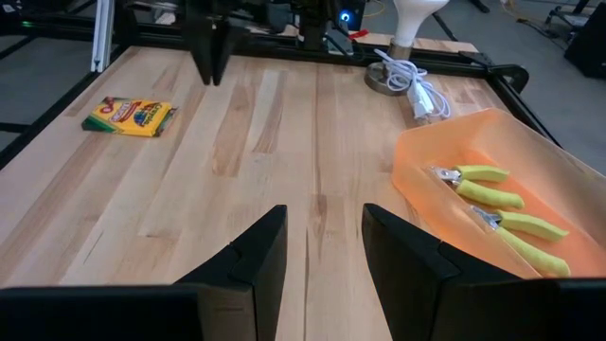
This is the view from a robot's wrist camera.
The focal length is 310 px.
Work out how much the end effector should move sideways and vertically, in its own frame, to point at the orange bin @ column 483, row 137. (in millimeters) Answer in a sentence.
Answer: The sideways and vertical offset from the gripper's axis to the orange bin @ column 483, row 137 is 248 millimeters to the right and 59 millimeters down.
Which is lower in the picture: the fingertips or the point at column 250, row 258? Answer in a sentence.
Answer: The point at column 250, row 258 is lower in the picture.
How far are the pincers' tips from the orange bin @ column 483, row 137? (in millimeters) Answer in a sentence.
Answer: The gap from the gripper tips to the orange bin @ column 483, row 137 is around 416 millimeters.
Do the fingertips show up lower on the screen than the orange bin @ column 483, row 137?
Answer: Yes.
